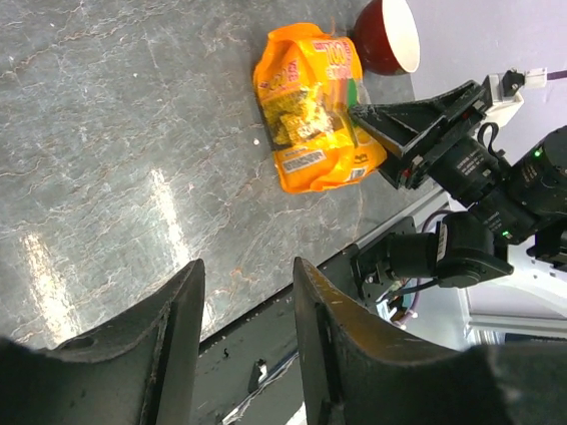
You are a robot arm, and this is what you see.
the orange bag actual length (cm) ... 16.6
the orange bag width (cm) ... 10.0
